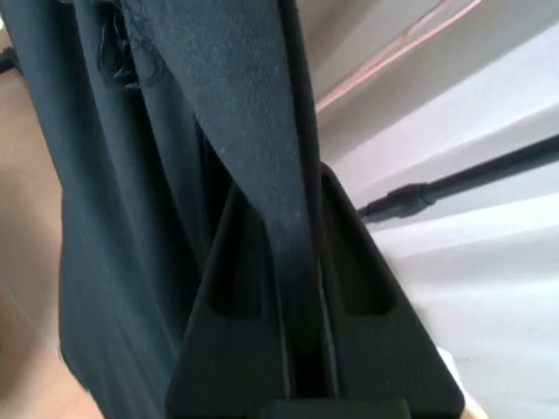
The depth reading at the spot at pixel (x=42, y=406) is 100.9 centimeters.
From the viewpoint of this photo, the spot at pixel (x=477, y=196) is 95.9 centimeters away.
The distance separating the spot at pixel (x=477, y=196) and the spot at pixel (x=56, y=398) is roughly 100.9 centimeters.
